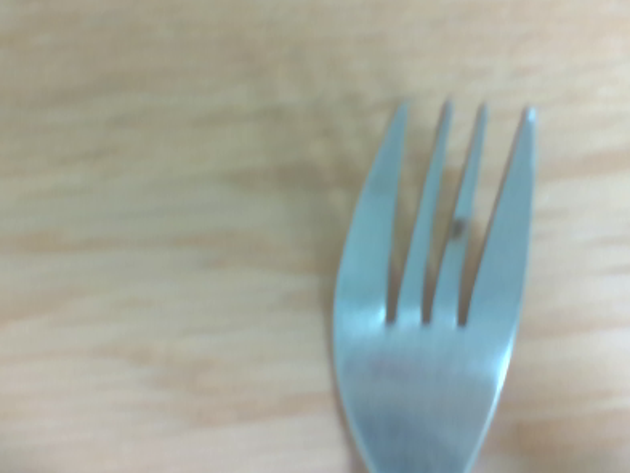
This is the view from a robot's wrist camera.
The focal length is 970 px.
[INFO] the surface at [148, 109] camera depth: 15.3 centimeters
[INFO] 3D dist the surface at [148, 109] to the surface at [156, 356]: 4.0 centimeters
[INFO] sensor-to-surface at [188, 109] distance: 15.3 centimeters
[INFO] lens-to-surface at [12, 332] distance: 15.3 centimeters
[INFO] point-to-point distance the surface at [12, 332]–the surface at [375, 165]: 6.4 centimeters
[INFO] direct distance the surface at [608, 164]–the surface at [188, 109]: 6.8 centimeters
